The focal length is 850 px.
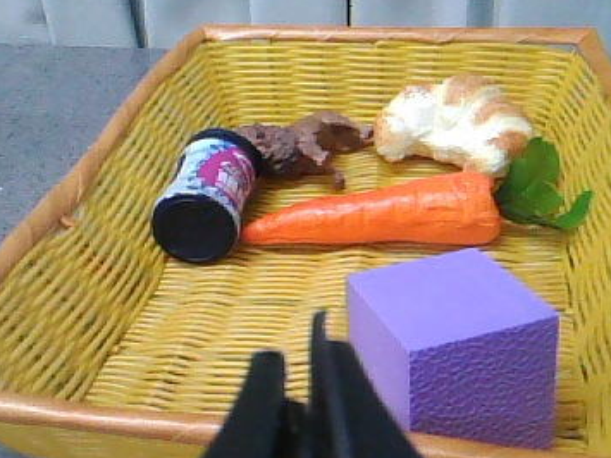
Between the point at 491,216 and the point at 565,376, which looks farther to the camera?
the point at 491,216

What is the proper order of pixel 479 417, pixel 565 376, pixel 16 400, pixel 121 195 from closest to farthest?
1. pixel 16 400
2. pixel 479 417
3. pixel 565 376
4. pixel 121 195

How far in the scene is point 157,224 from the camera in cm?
45.0

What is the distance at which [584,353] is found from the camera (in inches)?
15.15

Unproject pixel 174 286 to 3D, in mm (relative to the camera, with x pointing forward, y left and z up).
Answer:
(448, 69, -30)

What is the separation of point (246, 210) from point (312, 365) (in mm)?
399

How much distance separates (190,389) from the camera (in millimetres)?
381

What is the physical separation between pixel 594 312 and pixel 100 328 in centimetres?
22.8

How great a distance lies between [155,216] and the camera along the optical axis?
1.468 ft

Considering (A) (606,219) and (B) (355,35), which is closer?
(A) (606,219)

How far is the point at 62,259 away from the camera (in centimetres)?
39.9

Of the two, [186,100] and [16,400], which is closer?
[16,400]

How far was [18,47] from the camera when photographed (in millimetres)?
779

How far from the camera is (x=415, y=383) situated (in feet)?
0.969

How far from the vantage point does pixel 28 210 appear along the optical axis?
0.532 meters

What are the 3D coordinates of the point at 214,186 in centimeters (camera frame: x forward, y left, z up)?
(44.7, 4.8, 2.2)

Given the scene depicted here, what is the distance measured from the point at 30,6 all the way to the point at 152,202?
0.380 metres

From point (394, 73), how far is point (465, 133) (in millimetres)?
100

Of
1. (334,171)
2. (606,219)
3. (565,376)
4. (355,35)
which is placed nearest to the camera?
(565,376)

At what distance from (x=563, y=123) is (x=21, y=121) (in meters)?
0.394

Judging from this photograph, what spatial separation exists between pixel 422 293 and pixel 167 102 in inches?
10.52

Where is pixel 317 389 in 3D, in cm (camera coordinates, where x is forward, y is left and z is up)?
(10.0, -0.1, -1.9)

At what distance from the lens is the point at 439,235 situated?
463mm
